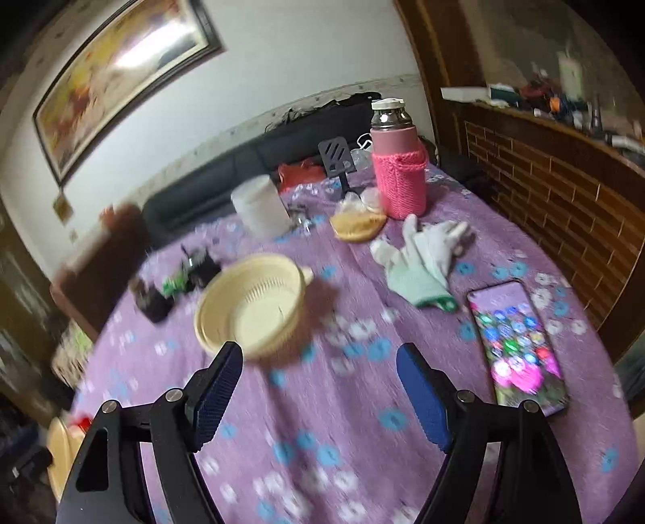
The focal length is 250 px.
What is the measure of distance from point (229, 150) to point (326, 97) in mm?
707

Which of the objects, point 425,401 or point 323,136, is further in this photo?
point 323,136

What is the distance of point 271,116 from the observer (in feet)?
4.32

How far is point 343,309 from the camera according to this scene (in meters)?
0.29

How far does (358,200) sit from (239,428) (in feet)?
1.21

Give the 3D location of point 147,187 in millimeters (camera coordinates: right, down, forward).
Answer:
(-1314, -697, 1470)

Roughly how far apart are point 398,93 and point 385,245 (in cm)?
158.0

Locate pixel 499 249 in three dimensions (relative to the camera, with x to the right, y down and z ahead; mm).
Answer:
(227, -36, 250)

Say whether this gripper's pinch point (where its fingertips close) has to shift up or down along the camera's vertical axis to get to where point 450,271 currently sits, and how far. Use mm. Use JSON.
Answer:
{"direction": "up", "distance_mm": 44}

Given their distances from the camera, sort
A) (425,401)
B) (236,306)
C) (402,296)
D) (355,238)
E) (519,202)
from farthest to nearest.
(519,202), (355,238), (236,306), (402,296), (425,401)

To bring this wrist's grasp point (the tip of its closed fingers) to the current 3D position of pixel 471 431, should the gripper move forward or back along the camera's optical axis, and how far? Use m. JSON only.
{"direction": "back", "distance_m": 0.077}

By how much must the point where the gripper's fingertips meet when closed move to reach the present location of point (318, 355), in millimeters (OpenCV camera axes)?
(-1, 43, 119)

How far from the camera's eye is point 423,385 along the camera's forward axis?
8.0 centimetres

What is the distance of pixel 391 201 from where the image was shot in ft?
1.17

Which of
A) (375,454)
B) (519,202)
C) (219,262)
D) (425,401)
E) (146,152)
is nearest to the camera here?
(425,401)

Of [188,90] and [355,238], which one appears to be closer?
[355,238]

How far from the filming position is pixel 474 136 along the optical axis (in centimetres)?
83.6

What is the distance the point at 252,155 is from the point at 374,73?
0.97 meters

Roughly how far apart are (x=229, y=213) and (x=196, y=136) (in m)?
0.66

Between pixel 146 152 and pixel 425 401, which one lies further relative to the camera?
pixel 146 152

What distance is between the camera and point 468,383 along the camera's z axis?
0.577 feet

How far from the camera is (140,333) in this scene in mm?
400

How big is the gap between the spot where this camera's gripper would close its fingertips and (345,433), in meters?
0.12

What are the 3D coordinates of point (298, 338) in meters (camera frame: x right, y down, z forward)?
(-0.024, 0.068, 0.274)

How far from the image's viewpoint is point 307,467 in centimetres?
16.8

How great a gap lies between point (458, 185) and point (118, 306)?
866mm

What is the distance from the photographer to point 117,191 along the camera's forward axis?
1426mm
